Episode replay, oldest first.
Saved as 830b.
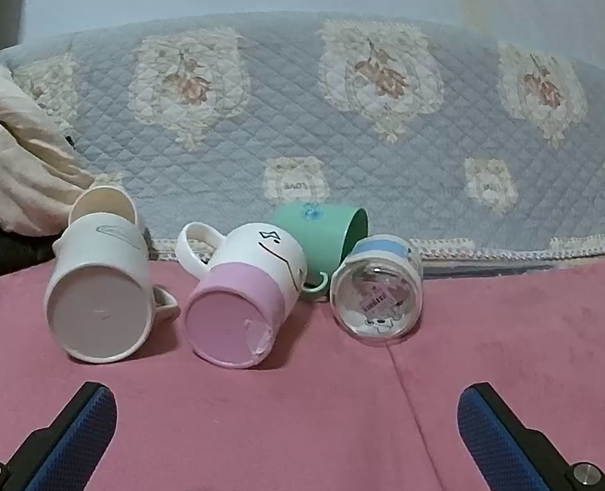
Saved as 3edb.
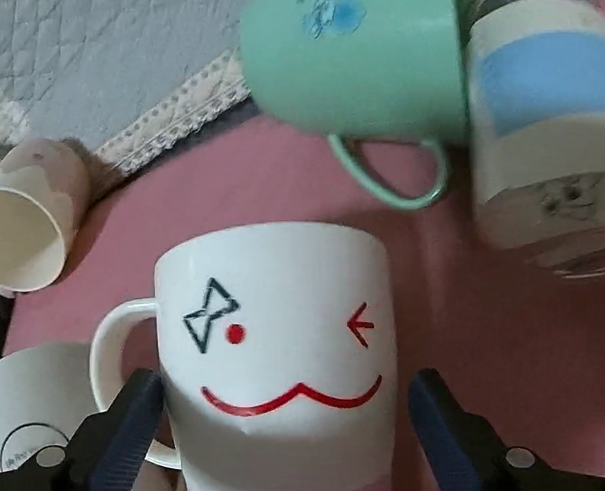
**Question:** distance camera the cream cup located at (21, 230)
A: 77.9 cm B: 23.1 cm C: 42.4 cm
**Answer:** B

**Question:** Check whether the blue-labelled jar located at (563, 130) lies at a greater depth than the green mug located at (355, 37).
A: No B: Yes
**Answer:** A

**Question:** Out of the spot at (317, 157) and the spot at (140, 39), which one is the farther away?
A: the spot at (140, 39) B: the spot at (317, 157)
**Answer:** A

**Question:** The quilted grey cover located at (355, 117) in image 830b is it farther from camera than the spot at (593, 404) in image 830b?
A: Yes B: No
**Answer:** A

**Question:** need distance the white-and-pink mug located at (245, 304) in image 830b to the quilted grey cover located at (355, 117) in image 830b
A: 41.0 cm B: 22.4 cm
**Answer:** A

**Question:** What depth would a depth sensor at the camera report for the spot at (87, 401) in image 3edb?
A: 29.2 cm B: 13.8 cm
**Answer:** B

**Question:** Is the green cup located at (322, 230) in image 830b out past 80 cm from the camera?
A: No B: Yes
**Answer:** A

